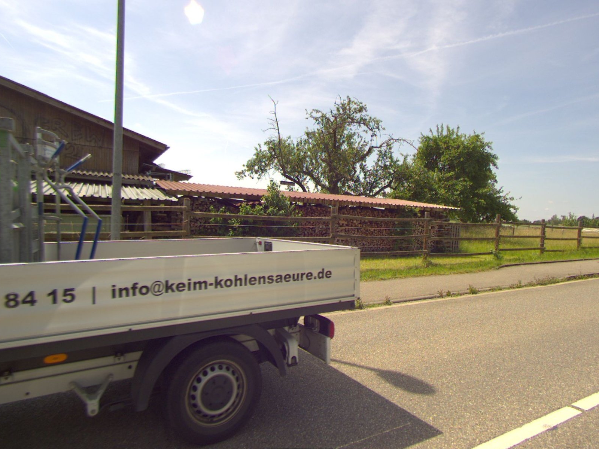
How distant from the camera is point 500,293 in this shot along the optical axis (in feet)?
27.2

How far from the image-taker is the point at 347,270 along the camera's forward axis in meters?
2.98

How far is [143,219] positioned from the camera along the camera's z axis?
8.69ft

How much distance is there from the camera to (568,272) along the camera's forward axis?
36.8 feet

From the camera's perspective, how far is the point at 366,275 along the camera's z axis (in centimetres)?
309

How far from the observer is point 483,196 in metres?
25.0

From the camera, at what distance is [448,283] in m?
9.06

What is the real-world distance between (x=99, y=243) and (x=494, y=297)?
7.75 meters

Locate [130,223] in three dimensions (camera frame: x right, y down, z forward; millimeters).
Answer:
(-1088, -4, 2363)

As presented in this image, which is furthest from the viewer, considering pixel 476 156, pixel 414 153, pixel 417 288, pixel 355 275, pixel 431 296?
pixel 414 153

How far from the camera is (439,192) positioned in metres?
24.4

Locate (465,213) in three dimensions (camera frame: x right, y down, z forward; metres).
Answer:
(11.25, -0.73, 24.99)

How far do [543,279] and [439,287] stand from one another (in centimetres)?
414

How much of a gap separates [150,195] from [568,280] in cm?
1170

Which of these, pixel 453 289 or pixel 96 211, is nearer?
pixel 96 211

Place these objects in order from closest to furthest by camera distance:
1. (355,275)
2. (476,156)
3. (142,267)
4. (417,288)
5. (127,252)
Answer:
(142,267) < (127,252) < (355,275) < (417,288) < (476,156)

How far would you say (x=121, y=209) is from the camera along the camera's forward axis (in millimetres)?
2570

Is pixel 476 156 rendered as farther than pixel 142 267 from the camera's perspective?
Yes

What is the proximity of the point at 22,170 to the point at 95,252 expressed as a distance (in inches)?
25.2

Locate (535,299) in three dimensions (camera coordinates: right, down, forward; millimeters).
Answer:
(4954, 1519, 7752)

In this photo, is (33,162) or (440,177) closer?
(33,162)

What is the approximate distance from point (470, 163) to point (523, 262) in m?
14.3

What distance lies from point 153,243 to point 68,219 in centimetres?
51
